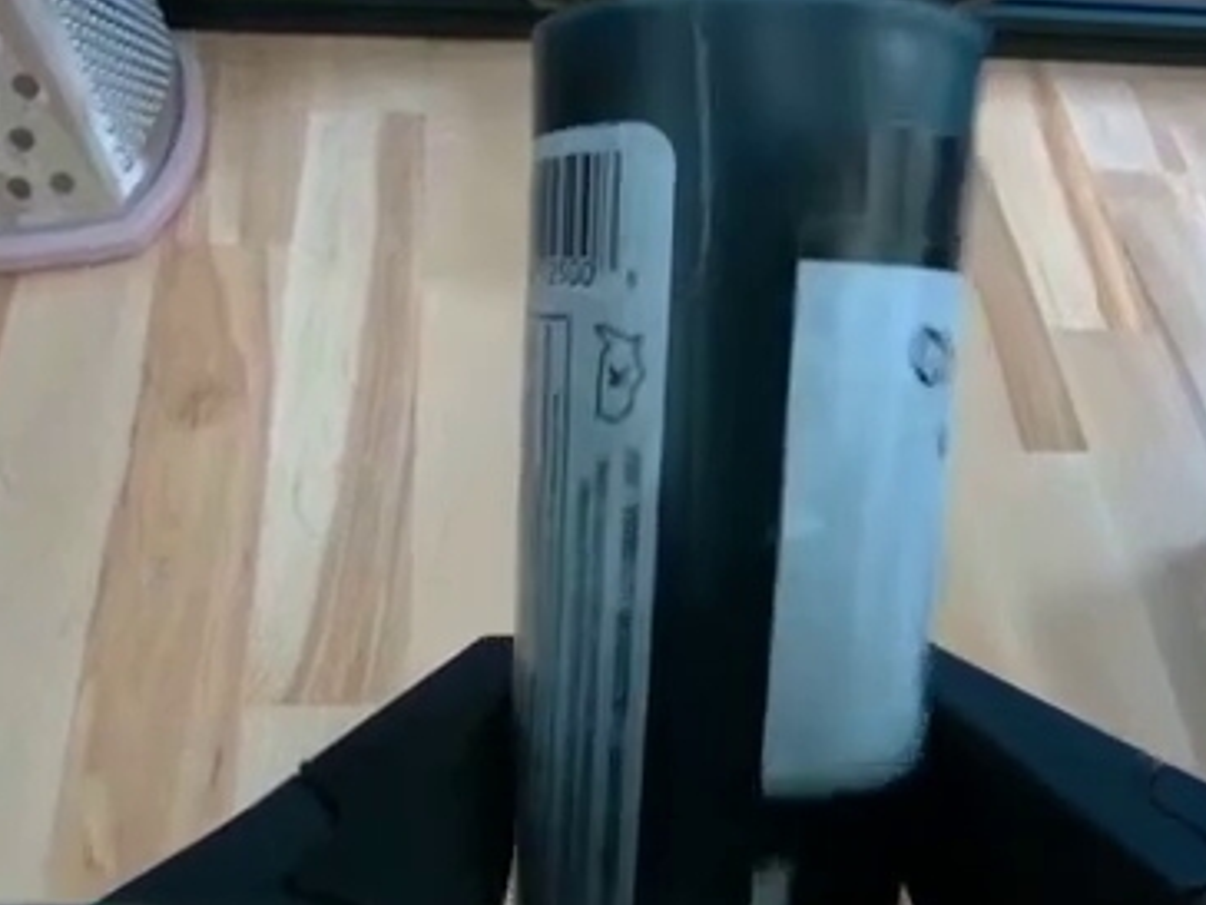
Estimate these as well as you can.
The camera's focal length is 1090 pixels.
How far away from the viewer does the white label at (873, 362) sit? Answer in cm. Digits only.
7.6
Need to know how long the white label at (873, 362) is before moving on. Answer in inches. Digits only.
1.5
